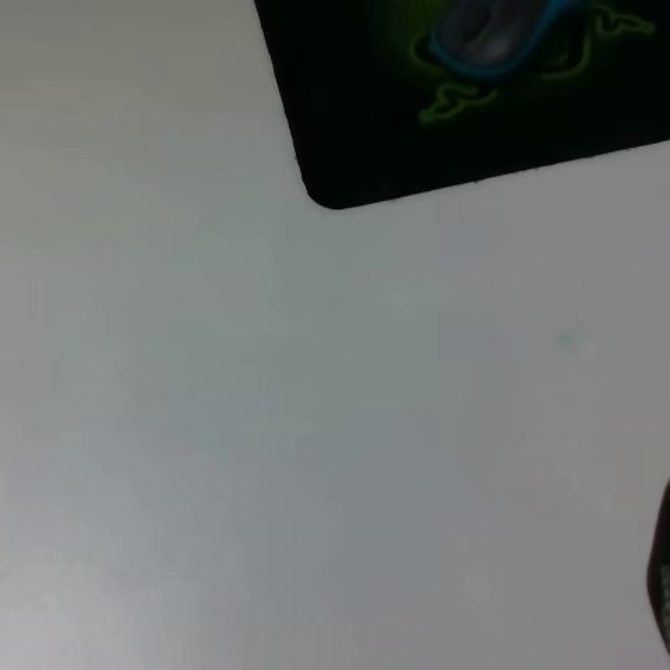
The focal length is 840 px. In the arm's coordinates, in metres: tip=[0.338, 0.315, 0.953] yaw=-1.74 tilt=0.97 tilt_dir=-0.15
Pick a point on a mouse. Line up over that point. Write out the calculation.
Mouse: at (483, 41)
Spot straight below the gripper: below the image
Offset right in the image ≈ 0.116 m
Offset up in the image ≈ 0.354 m
Image right, in the arm's axes = (cos(yaw), sin(yaw)) = (cos(-1.74), sin(-1.74)) = (-0.168, -0.986)
Image up, in the arm's axes = (-sin(yaw), cos(yaw)) = (0.986, -0.168)
Move = offset right × image right + offset up × image up = 0.116 × (-0.168, -0.986) + 0.354 × (0.986, -0.168) = (0.330, -0.174) m
Target = tip + move = (0.338, 0.315) + (0.330, -0.174) = (0.668, 0.141) m
Distance to move = √(0.330² + (-0.174)²) = 0.373 m
Already lined up (within 0.02 m)? 0.373 ≥ 0.02, so no
